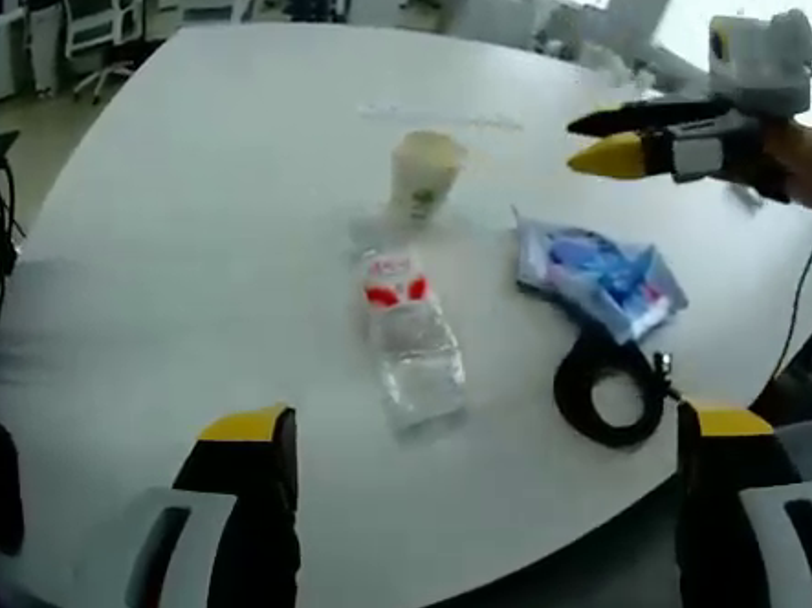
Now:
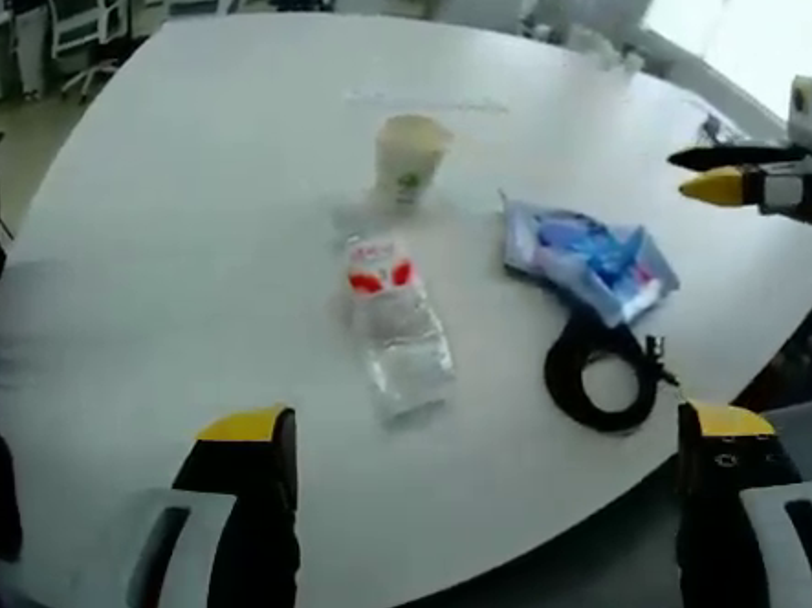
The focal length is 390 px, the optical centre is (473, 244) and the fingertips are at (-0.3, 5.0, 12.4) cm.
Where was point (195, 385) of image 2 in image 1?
[206, 388]
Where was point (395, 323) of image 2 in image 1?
[410, 336]
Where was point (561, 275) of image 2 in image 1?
[572, 292]
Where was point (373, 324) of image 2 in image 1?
[389, 336]
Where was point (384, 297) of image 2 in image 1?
[399, 311]
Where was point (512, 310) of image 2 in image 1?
[524, 326]
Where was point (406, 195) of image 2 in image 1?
[420, 210]
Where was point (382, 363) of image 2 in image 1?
[396, 375]
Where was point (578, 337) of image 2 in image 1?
[587, 354]
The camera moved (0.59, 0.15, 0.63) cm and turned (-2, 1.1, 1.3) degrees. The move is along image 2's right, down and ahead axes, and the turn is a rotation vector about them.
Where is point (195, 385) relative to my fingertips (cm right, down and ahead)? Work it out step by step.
Match in image 1: (206, 388)
Lens distortion: too large to triangulate
Estimated depth ~ 20.4 cm
Right of the camera ~ -19.1 cm
Down from the camera ~ 9.7 cm
Offset = (right, down, depth) - fingertips = (-19.1, 9.7, 20.4) - (-0.3, 5.0, 12.4) = (-18.8, 4.7, 8.0) cm
Between the fingers? no
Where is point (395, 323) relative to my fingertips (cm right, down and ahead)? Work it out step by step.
Match in image 1: (410, 336)
Lens distortion: too large to triangulate
Estimated depth ~ 24.4 cm
Right of the camera ~ -5.1 cm
Down from the camera ~ 5.1 cm
Offset = (right, down, depth) - fingertips = (-5.1, 5.1, 24.4) - (-0.3, 5.0, 12.4) = (-4.8, 0.1, 12.0) cm
Between the fingers? no
